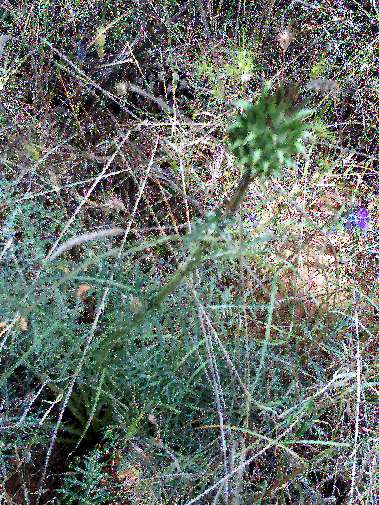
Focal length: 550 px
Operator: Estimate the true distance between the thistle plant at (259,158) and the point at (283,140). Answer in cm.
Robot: approx. 1.9 centimeters
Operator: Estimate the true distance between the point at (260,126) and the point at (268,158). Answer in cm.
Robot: approx. 2.1 centimeters
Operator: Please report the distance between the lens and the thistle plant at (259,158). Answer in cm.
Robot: approx. 35.2 centimeters
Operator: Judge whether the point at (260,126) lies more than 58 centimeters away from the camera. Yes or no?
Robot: no
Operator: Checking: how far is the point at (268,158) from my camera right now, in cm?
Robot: approx. 34.8 centimeters
